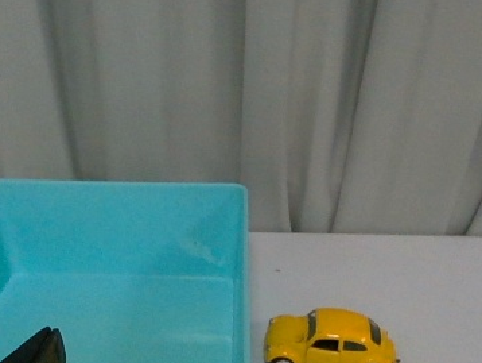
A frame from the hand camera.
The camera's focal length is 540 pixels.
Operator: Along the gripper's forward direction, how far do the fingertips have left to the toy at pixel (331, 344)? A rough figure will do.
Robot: 0.22 metres
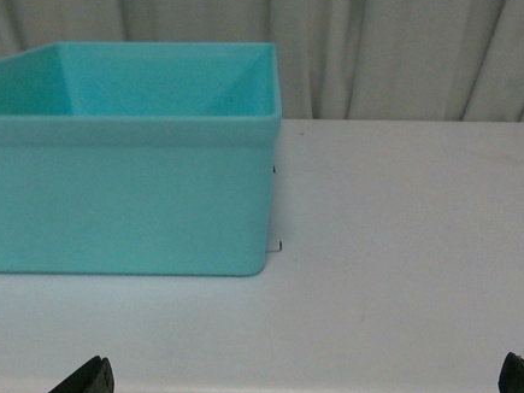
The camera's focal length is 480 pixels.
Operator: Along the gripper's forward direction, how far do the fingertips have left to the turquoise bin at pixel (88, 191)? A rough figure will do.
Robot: 0.20 metres
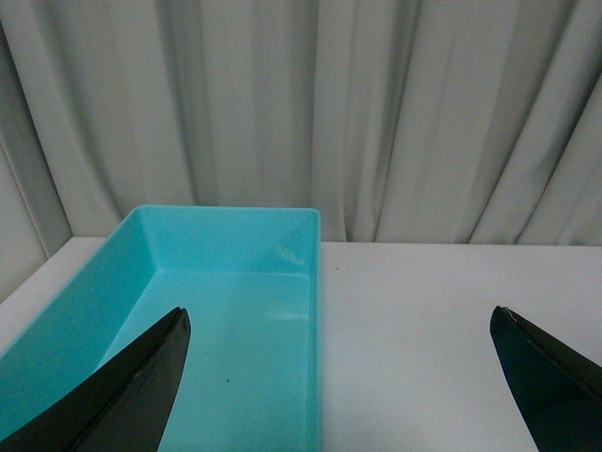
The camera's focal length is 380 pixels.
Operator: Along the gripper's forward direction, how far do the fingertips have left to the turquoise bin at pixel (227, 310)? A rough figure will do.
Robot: 0.27 metres
